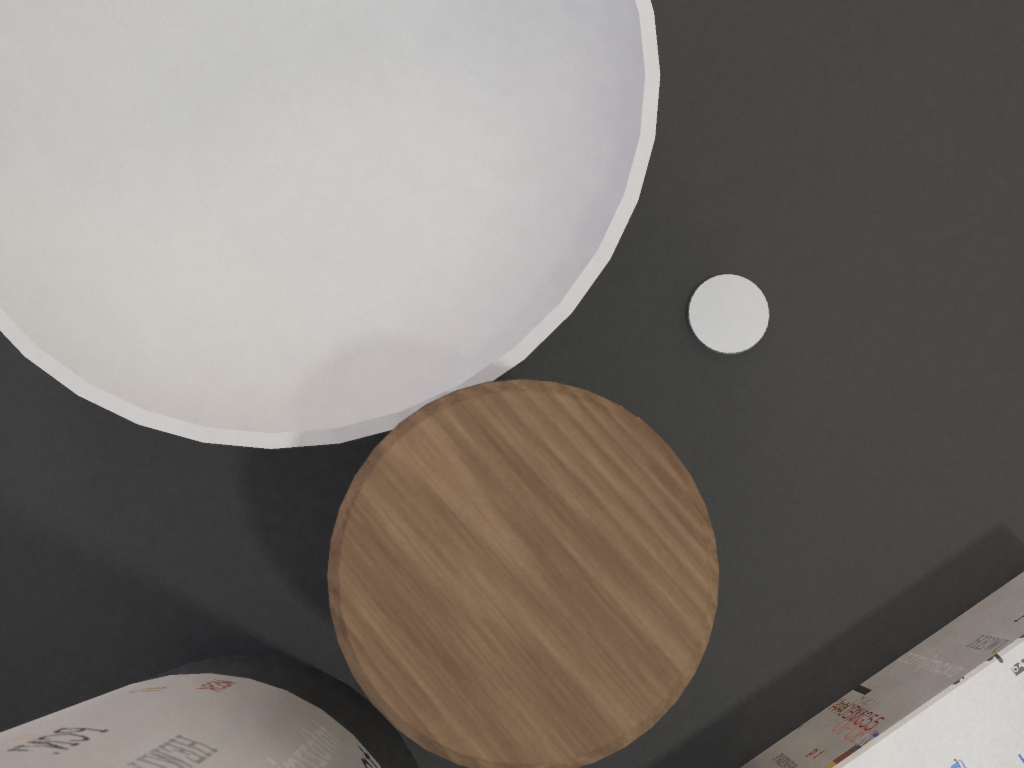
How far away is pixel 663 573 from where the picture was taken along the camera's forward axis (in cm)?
18.2

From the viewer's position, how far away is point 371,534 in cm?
18.2

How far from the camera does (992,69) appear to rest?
293 millimetres

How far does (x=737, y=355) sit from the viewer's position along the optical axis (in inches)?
11.20

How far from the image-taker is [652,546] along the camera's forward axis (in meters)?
0.18

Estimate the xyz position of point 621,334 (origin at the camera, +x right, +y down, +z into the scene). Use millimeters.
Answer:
(26, -12, 285)

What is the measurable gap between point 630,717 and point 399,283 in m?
0.13

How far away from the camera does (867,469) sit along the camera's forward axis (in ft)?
0.92

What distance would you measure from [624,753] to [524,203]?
0.413ft

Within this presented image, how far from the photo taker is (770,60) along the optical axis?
0.29 metres

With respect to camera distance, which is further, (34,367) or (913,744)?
(34,367)

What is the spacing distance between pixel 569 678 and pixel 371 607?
31 millimetres

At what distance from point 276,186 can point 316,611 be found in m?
0.10

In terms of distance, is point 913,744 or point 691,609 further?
point 913,744

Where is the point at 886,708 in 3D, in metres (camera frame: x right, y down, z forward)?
(0.076, 0.066, 0.247)

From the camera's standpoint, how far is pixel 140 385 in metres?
0.25

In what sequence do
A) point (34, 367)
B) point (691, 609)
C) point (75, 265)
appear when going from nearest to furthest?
point (691, 609), point (75, 265), point (34, 367)

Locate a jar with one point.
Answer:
(523,576)
